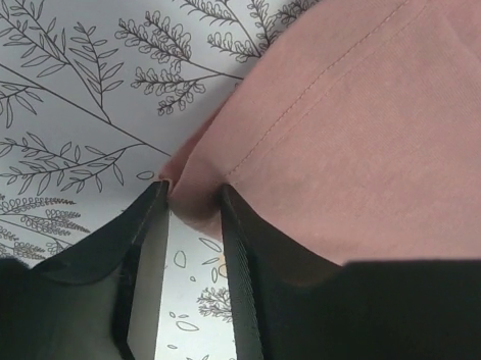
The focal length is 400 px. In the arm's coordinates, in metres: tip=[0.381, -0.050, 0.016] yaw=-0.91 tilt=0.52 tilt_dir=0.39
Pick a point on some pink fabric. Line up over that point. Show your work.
Pink fabric: pixel (374, 136)
Going straight down, the gripper lands at: (191, 192)
Error right in the image ≈ 0.069 m
Error up in the image ≈ 0.020 m
Image right, in the arm's axes = (cos(yaw), sin(yaw)) = (cos(-0.91), sin(-0.91)) = (0.614, -0.790)
Image up, in the arm's axes = (-sin(yaw), cos(yaw)) = (0.790, 0.614)
Move = error right × image right + error up × image up = 0.069 × (0.614, -0.790) + 0.020 × (0.790, 0.614) = (0.058, -0.042) m
New position = tip + move = (0.381, -0.050) + (0.058, -0.042) = (0.439, -0.092) m
Length of the move = √(0.058² + (-0.042)²) = 0.072 m
Lined up before the move (within 0.02 m)? 0.072 ≥ 0.02, so no
